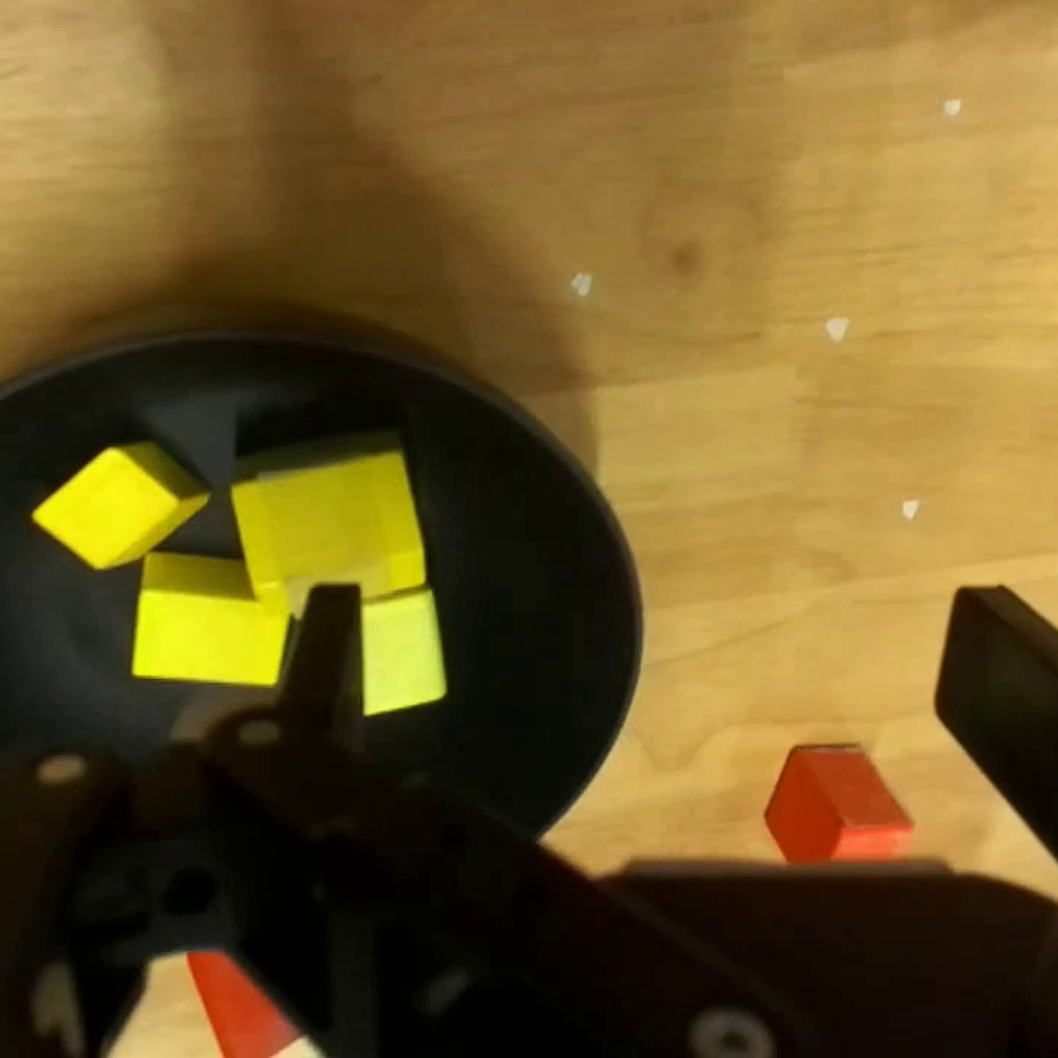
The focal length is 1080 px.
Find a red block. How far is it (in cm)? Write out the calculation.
Position in the image: (835, 813)
Endpoints: (767, 806), (896, 800)
Apparent size = sqrt((896 - 767)^2 + (806 - 800)^2) = 129 px
Actual size: about 4.4 cm
Distance from the camera = focal length * actual size / apparent size = 1080 * 4.4 / 129 = 36.8 cm
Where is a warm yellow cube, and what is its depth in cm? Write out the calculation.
Position in the image: (130, 497)
Endpoints: (70, 549), (173, 461)
Apparent size = sqrt((173 - 70)^2 + (549 - 461)^2) = 135 px
Actual size: about 3.1 cm
Distance from the camera = focal length * actual size / apparent size = 1080 * 3.1 / 135 = 24.8 cm
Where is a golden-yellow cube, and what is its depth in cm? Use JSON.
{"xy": [403, 666], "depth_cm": 27.2}
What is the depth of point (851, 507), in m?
0.321
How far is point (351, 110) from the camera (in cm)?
23.6
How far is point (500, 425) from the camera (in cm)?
23.2
